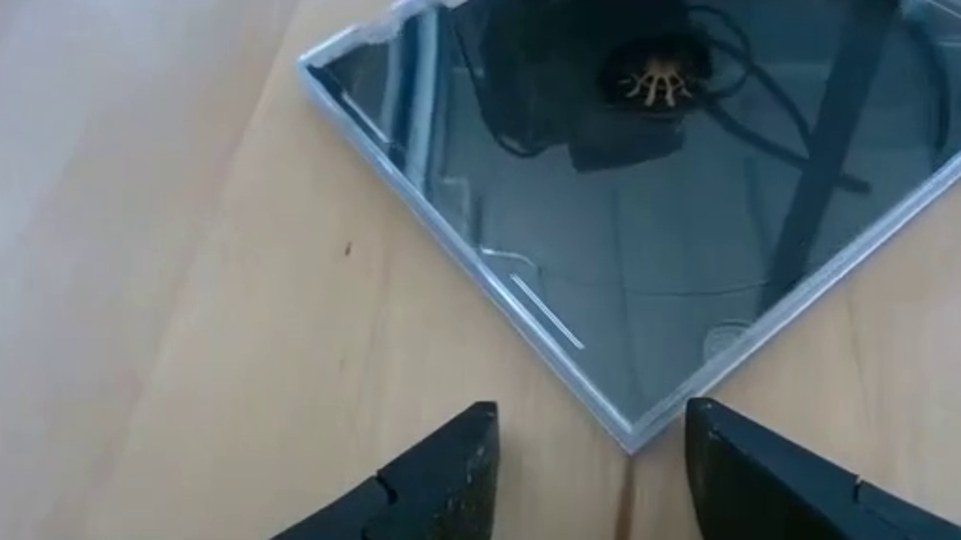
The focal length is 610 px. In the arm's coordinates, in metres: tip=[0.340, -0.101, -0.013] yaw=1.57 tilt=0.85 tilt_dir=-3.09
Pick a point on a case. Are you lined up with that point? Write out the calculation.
Case: pixel (659, 143)
Going straight down, the gripper lands at: (574, 426)
Offset right in the image ≈ 0.020 m
Offset up in the image ≈ 0.060 m
Image right, in the arm's axes = (cos(yaw), sin(yaw)) = (cos(1.57), sin(1.57)) = (0.001, 1.000)
Image up, in the arm's axes = (-sin(yaw), cos(yaw)) = (-1.000, 0.001)
Move = offset right × image right + offset up × image up = 0.020 × (0.001, 1.000) + 0.060 × (-1.000, 0.001) = (-0.060, 0.020) m
Target = tip + move = (0.340, -0.101) + (-0.060, 0.020) = (0.280, -0.081) m
Distance to move = √((-0.060)² + 0.020²) = 0.063 m
Lined up (within 0.02 m)? 0.063 ≥ 0.02, so no
